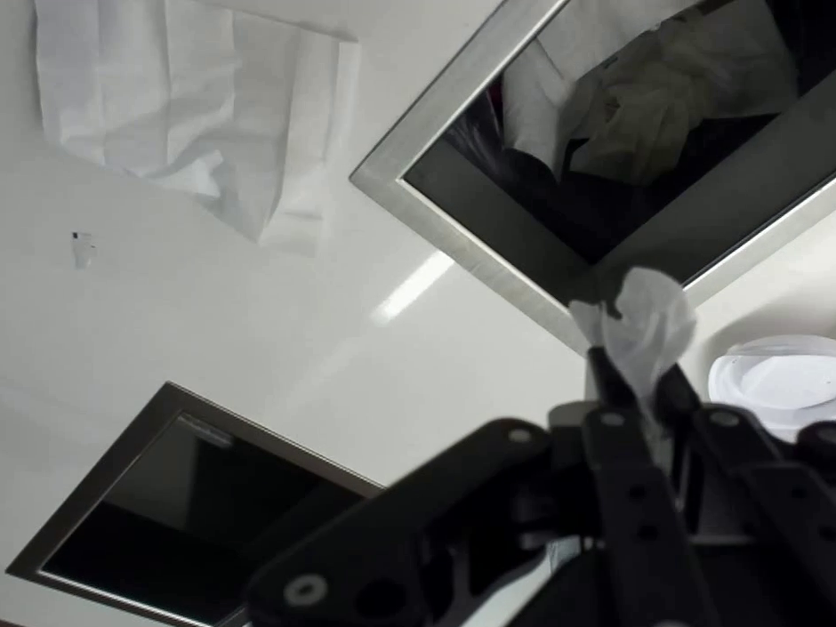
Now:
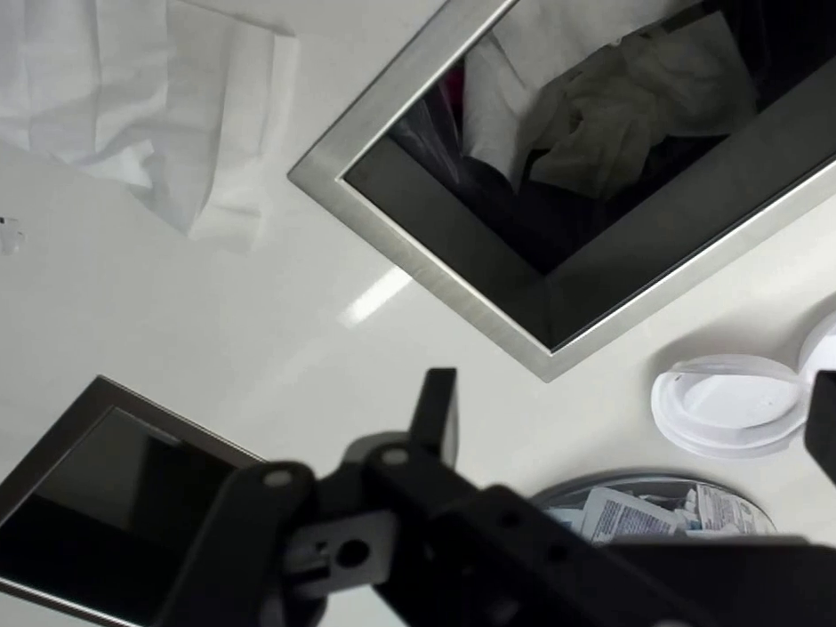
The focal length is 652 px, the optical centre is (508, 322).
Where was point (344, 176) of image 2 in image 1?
[404, 176]
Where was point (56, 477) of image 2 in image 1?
[123, 481]
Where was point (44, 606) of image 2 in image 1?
[114, 608]
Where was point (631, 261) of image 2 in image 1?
[683, 246]
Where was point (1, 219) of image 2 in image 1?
[75, 234]
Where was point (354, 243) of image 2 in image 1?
[413, 241]
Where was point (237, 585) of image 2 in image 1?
on the gripper
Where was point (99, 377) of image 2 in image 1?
[167, 383]
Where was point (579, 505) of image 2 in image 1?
hidden
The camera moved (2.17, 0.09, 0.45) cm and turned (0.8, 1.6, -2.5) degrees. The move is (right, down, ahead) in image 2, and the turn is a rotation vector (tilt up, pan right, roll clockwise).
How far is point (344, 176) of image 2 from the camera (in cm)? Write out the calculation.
In image 1: (404, 176)
Lens distortion: small
With the camera's turn undone = (404, 176) rotated by (-0.8, -1.6, 2.5) degrees = (392, 180)
Disparity in x = 392 - 344 = 48 px
Pixels from centre = 392 - 508 = -116 px
Depth = (focal length * move right - pixels from centre * move ahead) / disparity = (652 * 2.17 - (-116) * 0.45) / 48 = (1414.84 - (-52.2)) / 48 = 1467.04 / 48 = 30.6 cm
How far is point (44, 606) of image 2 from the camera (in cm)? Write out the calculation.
In image 1: (114, 608)
Lens distortion: small
With the camera's turn undone = (114, 608) rotated by (-0.8, -1.6, 2.5) degrees = (73, 606)
Disparity in x = 73 - 44 = 29 px
Pixels from centre = 73 - 508 = -435 px
Depth = (focal length * move right - pixels from centre * move ahead) / disparity = (652 * 2.17 - (-435) * 0.45) / 29 = (1414.84 - (-195.75)) / 29 = 1610.59 / 29 = 55.5 cm
